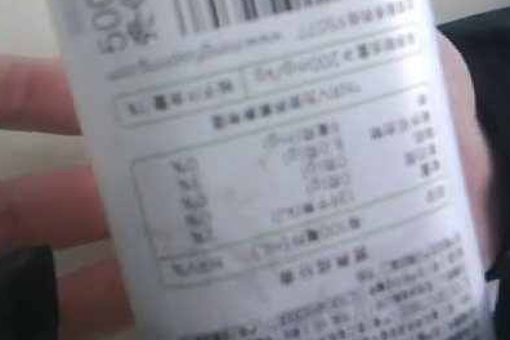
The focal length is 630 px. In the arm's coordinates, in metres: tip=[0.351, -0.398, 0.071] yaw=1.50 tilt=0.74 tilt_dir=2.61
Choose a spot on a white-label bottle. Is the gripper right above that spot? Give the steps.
White-label bottle: pixel (237, 0)
Spot straight below the gripper: (286, 296)
Gap right in the picture ≈ -0.026 m
Gap up in the picture ≈ 0.034 m
Picture right, in the arm's axes = (cos(yaw), sin(yaw)) = (cos(1.50), sin(1.50)) = (0.071, 0.997)
Picture up, in the arm's axes = (-sin(yaw), cos(yaw)) = (-0.997, 0.071)
Move = gap right * picture right + gap up * picture up = -0.026 * (0.071, 0.997) + 0.034 * (-0.997, 0.071) = (-0.036, -0.024) m
Goal = tip + move = (0.351, -0.398) + (-0.036, -0.024) = (0.315, -0.422) m
Length of the move = sqrt((-0.036)^2 + (-0.024)^2) = 0.043 m
Lined up (within 0.02 m)? 0.043 >= 0.02, so no
